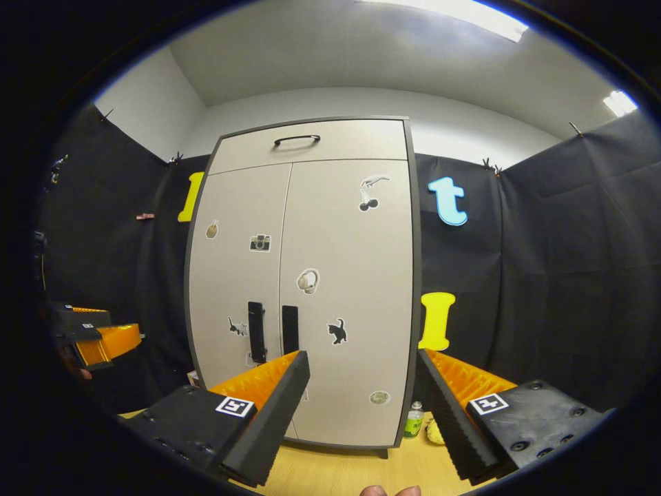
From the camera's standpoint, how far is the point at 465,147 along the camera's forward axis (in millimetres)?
945

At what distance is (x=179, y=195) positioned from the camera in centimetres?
87.7

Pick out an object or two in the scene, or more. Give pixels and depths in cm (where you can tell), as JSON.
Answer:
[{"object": "small green bottle", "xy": [412, 420]}, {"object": "tall beige shoe cabinet", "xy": [304, 276], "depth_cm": 43.8}, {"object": "wooden floor", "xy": [332, 476]}]

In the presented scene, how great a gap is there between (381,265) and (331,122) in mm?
412

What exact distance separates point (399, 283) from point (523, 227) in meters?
0.76

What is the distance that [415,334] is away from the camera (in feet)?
1.28

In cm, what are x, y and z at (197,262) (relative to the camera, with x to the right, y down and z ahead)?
(-33.7, 3.9, 48.0)

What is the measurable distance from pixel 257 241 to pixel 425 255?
2.228 feet

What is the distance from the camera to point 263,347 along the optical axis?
0.43 metres

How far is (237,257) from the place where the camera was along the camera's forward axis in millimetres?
462

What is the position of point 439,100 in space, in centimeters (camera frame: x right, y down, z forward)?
(69.4, -117.6, 104.7)

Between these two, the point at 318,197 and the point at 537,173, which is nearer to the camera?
the point at 318,197

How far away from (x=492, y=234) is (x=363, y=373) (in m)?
0.90

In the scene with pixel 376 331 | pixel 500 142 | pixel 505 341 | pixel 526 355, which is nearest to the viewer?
pixel 376 331

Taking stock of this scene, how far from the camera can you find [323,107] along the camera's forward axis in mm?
1107

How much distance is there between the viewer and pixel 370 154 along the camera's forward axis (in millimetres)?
440

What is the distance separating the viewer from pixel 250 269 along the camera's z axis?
0.46 metres

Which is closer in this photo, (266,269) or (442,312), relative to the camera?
(266,269)
